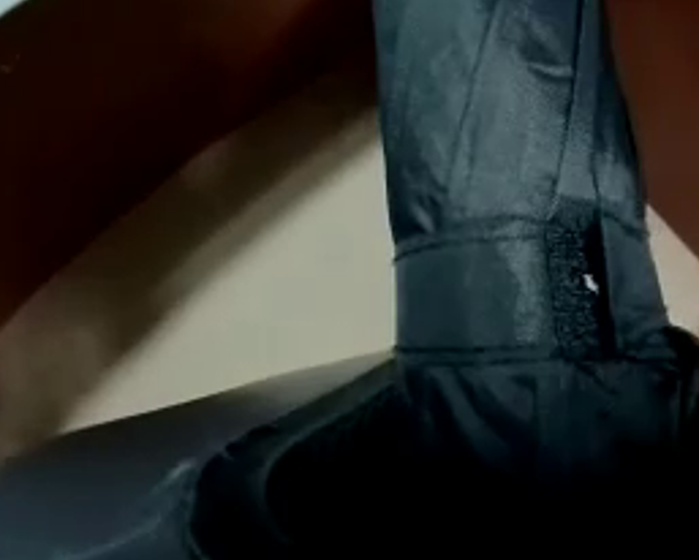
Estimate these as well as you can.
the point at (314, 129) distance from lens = 0.16 metres.
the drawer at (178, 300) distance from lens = 0.15 metres.
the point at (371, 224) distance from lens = 0.16 metres.
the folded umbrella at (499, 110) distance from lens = 0.09 metres.
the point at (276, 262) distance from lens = 0.16 metres.
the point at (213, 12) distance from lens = 0.09 metres.
